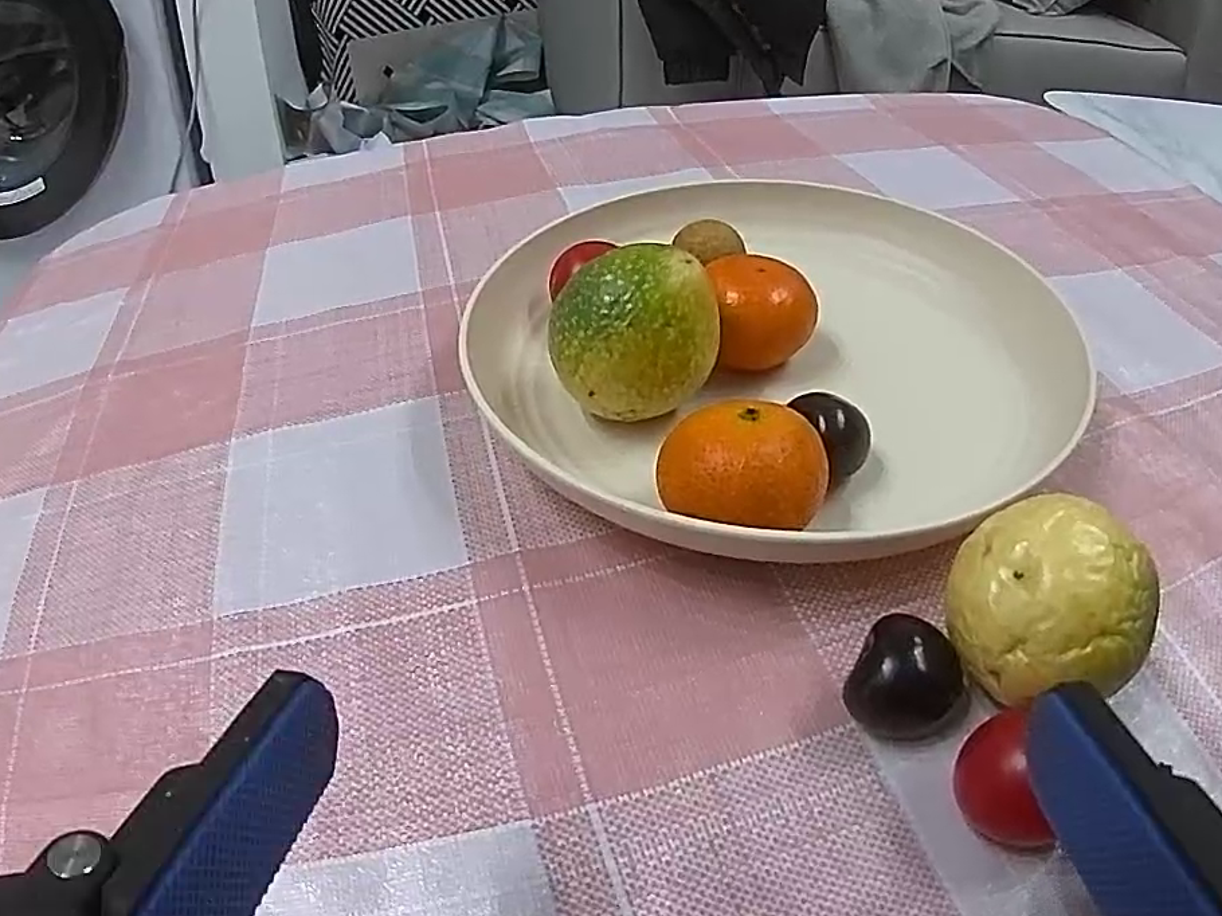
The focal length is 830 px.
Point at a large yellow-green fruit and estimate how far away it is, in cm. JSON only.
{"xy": [637, 328], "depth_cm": 21.4}
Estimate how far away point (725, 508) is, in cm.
18.5
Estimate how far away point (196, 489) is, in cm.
22.7
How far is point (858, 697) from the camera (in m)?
0.161
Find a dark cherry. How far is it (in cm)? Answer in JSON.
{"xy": [905, 687], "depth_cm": 15.7}
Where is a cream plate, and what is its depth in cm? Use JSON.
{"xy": [966, 365], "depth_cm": 26.9}
